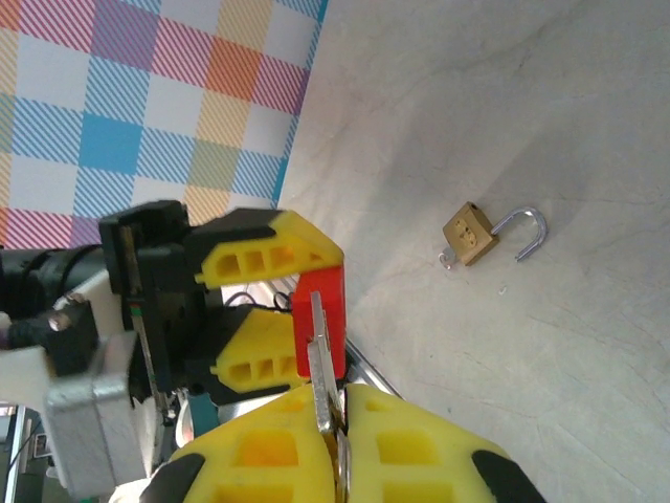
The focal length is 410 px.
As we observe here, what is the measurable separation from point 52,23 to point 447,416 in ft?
2.43

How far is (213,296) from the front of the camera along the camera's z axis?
23.5cm

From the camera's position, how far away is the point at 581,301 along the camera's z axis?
30.5cm

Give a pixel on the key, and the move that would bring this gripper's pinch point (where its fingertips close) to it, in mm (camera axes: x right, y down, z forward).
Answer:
(322,380), offset (-3, -9, -9)

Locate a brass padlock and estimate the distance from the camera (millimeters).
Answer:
(470,234), 379 millimeters

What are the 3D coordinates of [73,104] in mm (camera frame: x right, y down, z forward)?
(-402, -233, 639)

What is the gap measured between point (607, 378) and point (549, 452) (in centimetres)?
7.6

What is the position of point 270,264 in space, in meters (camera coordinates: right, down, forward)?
(-0.027, 0.005, 0.184)

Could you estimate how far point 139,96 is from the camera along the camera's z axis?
67.5 centimetres

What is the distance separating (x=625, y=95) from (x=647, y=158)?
0.168 ft

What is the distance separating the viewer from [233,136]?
0.77 meters

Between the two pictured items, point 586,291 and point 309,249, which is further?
point 586,291

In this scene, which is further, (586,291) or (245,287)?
(245,287)

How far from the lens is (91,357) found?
0.13 m

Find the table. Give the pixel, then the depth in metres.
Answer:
(586, 126), 0.314 metres

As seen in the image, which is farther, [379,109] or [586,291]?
[379,109]

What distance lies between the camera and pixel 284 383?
0.20m

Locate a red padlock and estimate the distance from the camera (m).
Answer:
[333,292], 0.168 m

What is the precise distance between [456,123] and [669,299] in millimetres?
248

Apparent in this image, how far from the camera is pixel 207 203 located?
2.608 feet

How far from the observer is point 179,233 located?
0.658ft
